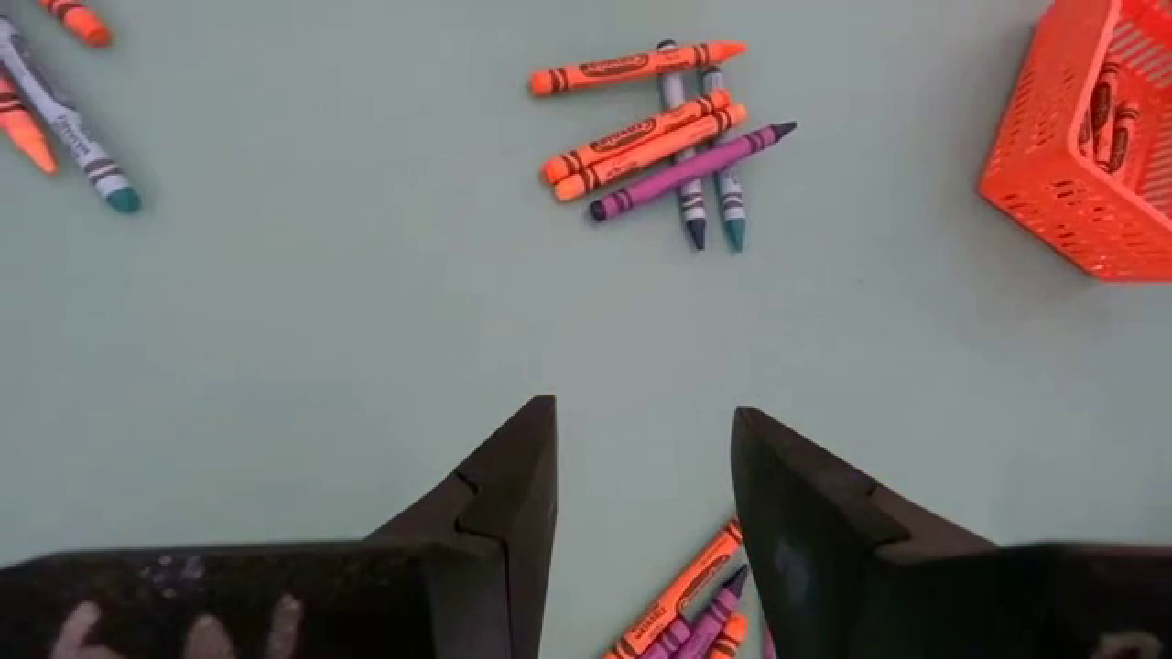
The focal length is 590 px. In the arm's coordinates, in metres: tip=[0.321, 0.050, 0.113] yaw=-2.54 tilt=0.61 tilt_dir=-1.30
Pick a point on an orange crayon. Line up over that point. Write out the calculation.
Orange crayon: pixel (632, 162)
Going straight down, the gripper lands at: (550, 448)
Gap right in the picture ≈ 0.028 m
Gap up in the picture ≈ 0.112 m
Picture right, in the arm's axes = (cos(yaw), sin(yaw)) = (cos(-2.54), sin(-2.54)) = (-0.824, -0.566)
Picture up, in the arm's axes = (-sin(yaw), cos(yaw)) = (0.566, -0.824)
Move = gap right × picture right + gap up × picture up = 0.028 × (-0.824, -0.566) + 0.112 × (0.566, -0.824) = (0.040, -0.108) m
Goal = tip + move = (0.321, 0.050) + (0.040, -0.108) = (0.361, -0.058) m
Distance to move = √(0.040² + (-0.108)²) = 0.115 m
Already lined up (within 0.02 m)? 0.115 ≥ 0.02, so no
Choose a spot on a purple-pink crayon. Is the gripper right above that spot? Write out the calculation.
Purple-pink crayon: pixel (705, 630)
Going straight down, the gripper lands at: (550, 448)
Gap right in the picture ≈ 0.059 m
Gap up in the picture ≈ -0.066 m
Picture right, in the arm's axes = (cos(yaw), sin(yaw)) = (cos(-2.54), sin(-2.54)) = (-0.824, -0.566)
Picture up, in the arm's axes = (-sin(yaw), cos(yaw)) = (0.566, -0.824)
Move = gap right × picture right + gap up × picture up = 0.059 × (-0.824, -0.566) + (-0.066) × (0.566, -0.824) = (-0.086, 0.021) m
Goal = tip + move = (0.321, 0.050) + (-0.086, 0.021) = (0.235, 0.071) m
Distance to move = √((-0.086)² + 0.021²) = 0.089 m
Lined up (within 0.02 m)? 0.089 ≥ 0.02, so no
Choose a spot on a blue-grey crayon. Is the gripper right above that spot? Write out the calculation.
Blue-grey crayon: pixel (693, 216)
Going straight down, the gripper lands at: (550, 448)
Gap right in the picture ≈ 0.056 m
Gap up in the picture ≈ 0.094 m
Picture right, in the arm's axes = (cos(yaw), sin(yaw)) = (cos(-2.54), sin(-2.54)) = (-0.824, -0.566)
Picture up, in the arm's axes = (-sin(yaw), cos(yaw)) = (0.566, -0.824)
Move = gap right × picture right + gap up × picture up = 0.056 × (-0.824, -0.566) + 0.094 × (0.566, -0.824) = (0.007, -0.109) m
Goal = tip + move = (0.321, 0.050) + (0.007, -0.109) = (0.328, -0.059) m
Distance to move = √(0.007² + (-0.109)²) = 0.109 m
Lined up (within 0.02 m)? 0.109 ≥ 0.02, so no
